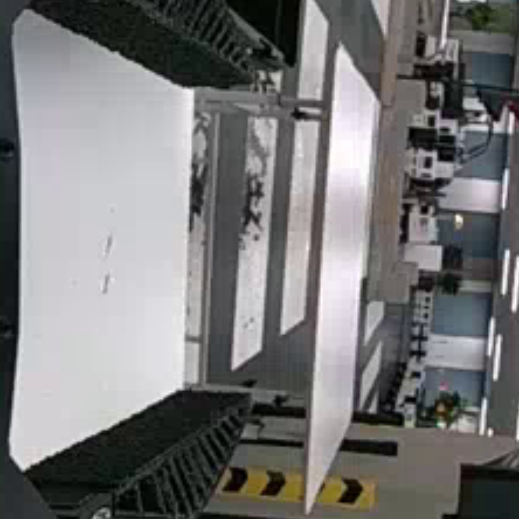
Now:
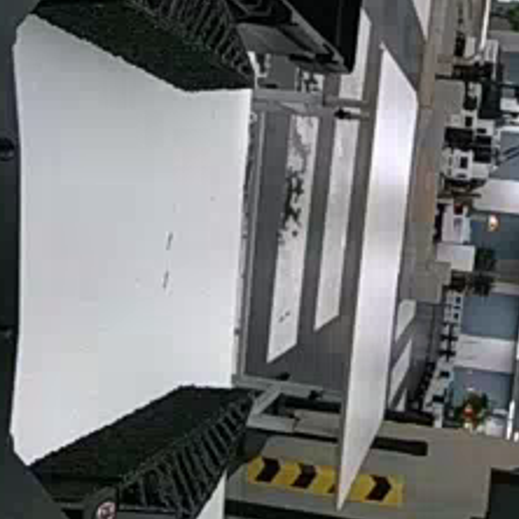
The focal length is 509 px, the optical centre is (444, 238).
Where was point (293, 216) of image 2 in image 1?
[253, 220]
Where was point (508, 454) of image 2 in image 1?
[479, 449]
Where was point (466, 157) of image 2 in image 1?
[430, 157]
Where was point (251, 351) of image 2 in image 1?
[213, 359]
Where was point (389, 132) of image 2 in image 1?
[346, 131]
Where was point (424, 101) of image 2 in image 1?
[385, 101]
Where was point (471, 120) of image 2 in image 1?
[433, 119]
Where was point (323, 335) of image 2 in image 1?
[289, 340]
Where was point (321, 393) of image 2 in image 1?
[286, 398]
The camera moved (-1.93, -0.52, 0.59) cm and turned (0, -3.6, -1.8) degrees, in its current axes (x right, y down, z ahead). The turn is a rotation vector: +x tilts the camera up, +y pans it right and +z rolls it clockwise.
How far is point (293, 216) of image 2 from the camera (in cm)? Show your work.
In image 1: (253, 220)
Lens distortion: small
With the camera's turn undone = (253, 220) rotated by (0, 3.6, 1.8) degrees = (289, 215)
Parallax in x = 289 - 293 = -4 px, too small to triangulate
Estimated depth ≈ 277.2 cm
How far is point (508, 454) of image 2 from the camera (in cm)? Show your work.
In image 1: (479, 449)
Lens distortion: small
With the camera's turn undone = (479, 449) rotated by (0, 3.6, 1.8) degrees = (505, 452)
Parallax in x = 505 - 508 = -3 px, too small to triangulate
Estimated depth ≈ 293.2 cm
